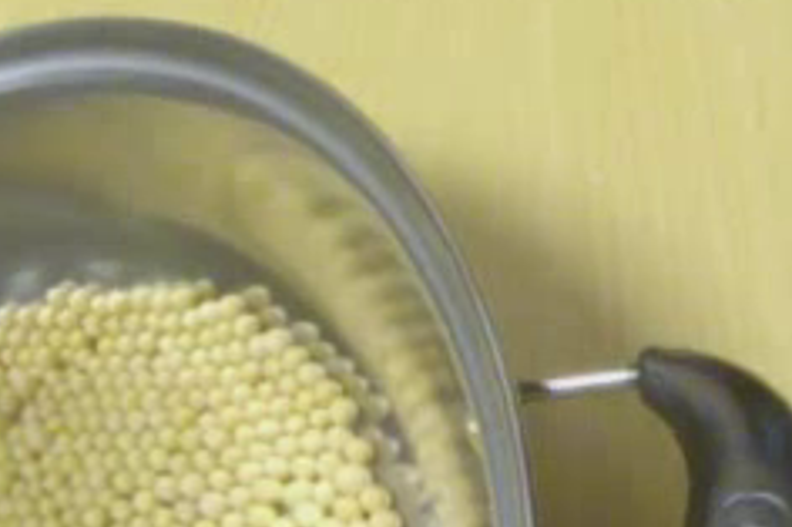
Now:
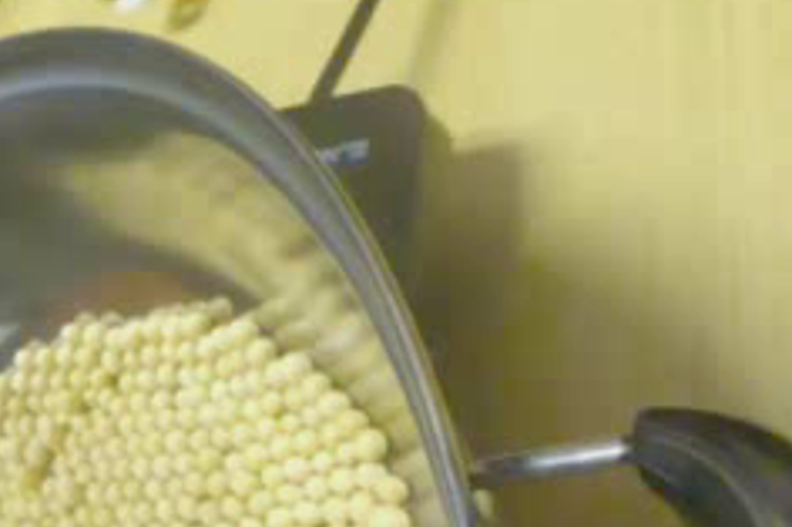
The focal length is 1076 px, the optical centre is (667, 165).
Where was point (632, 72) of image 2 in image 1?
out of view
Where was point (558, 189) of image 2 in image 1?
out of view
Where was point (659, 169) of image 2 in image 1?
out of view
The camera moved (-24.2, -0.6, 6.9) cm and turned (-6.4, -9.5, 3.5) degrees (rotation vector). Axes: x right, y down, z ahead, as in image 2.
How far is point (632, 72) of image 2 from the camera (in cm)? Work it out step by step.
Match in image 1: out of view, so can't triangulate
Depth ≈ 32.3 cm
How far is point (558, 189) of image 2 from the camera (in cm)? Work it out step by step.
Match in image 1: out of view, so can't triangulate
Depth ≈ 30.8 cm
